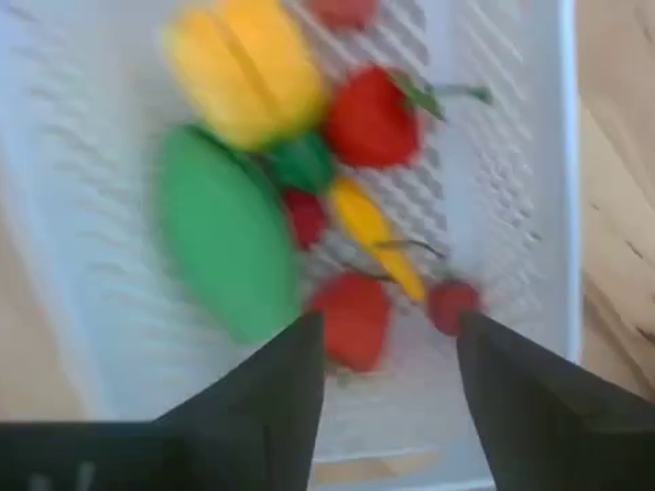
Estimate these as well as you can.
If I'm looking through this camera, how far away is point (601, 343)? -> 0.215 meters, roughly.
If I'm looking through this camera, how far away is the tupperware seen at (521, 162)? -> 0.194 meters, roughly.
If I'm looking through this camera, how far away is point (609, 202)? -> 0.195 meters, roughly.
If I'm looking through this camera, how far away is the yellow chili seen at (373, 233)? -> 0.199 meters, roughly.
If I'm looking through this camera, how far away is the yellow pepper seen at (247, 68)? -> 0.150 meters, roughly.
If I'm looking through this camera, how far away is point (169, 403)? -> 0.247 meters, roughly.
